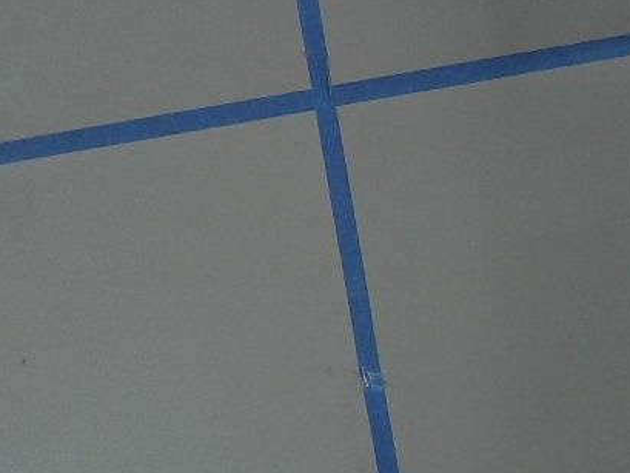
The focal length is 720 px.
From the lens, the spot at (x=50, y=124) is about 35.4 cm away.
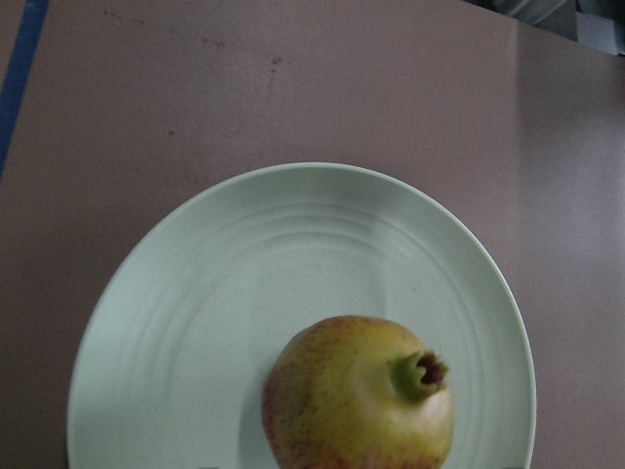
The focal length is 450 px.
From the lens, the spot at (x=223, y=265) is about 22.6 cm away.
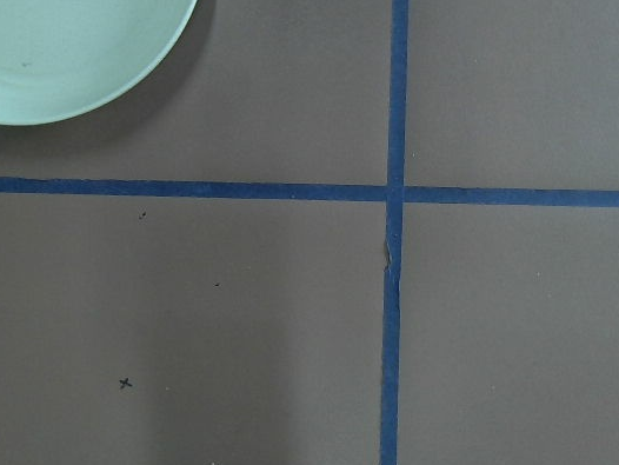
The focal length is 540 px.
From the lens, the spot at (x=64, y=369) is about 34.7 cm away.
